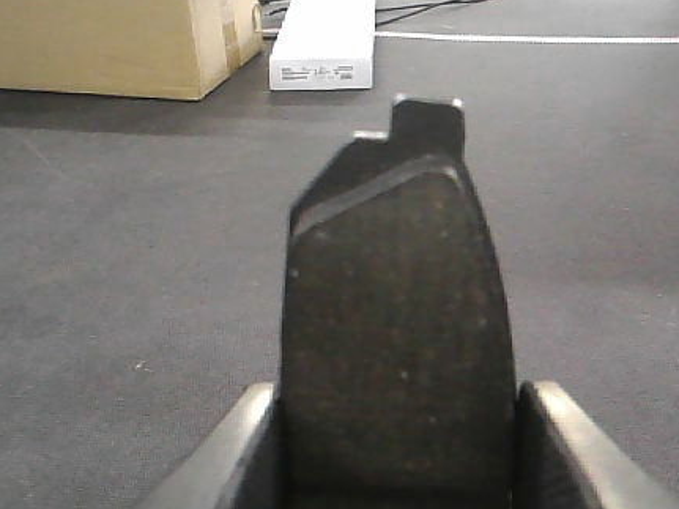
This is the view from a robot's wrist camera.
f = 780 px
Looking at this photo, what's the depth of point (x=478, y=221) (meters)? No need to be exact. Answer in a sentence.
From the lens, point (x=478, y=221) is about 0.12 meters away.
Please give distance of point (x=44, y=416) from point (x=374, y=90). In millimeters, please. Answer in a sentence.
The distance of point (x=44, y=416) from point (x=374, y=90) is about 667 millimeters.
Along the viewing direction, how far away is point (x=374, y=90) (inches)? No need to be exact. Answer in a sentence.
The camera sees point (x=374, y=90) at a depth of 41 inches.
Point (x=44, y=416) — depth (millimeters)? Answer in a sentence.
Along the camera's viewing axis, point (x=44, y=416) is 523 millimeters out.
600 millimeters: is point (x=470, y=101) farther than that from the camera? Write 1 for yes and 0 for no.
1
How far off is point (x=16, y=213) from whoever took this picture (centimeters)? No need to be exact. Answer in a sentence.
In camera coordinates, point (x=16, y=213) has a depth of 78 centimeters.
